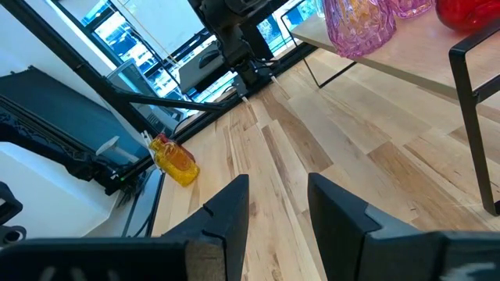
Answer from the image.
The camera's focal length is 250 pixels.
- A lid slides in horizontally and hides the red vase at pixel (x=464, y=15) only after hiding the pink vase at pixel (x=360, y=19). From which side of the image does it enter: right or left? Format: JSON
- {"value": "left"}
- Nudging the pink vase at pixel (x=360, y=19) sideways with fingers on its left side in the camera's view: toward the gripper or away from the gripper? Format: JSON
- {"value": "away from the gripper"}
